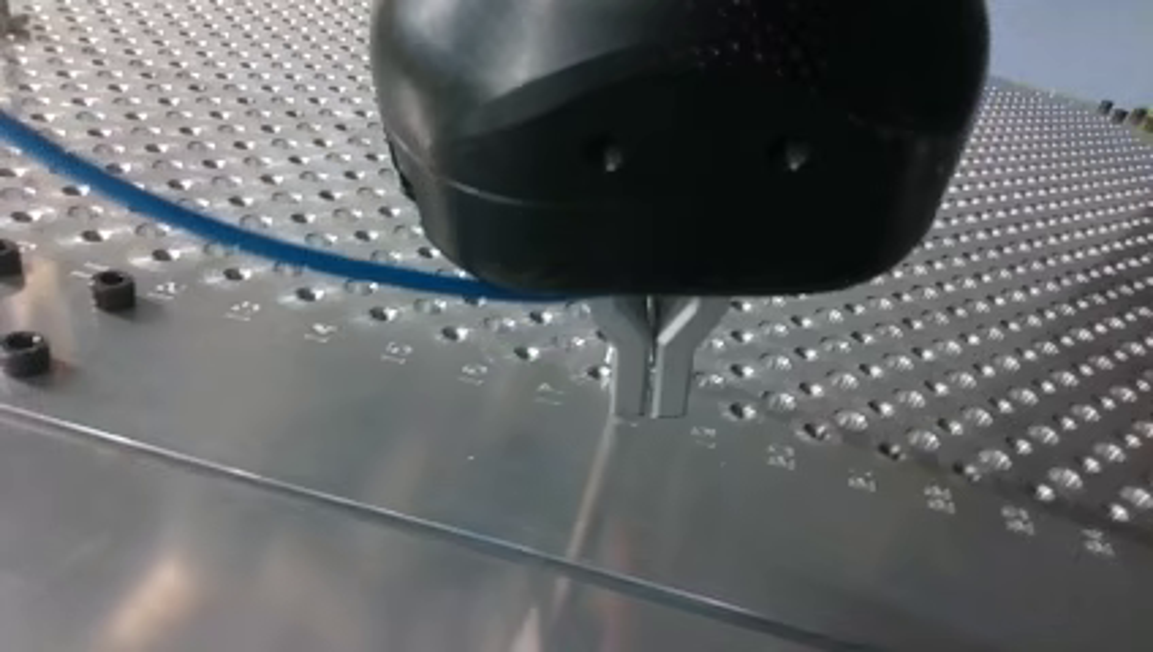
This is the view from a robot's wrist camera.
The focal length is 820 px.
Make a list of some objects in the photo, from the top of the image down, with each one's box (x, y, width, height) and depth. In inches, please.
1. black bolt: [0, 239, 22, 38]; 8.0 in
2. black bolt: [90, 269, 46, 43]; 7.8 in
3. black bolt: [0, 331, 52, 47]; 6.9 in

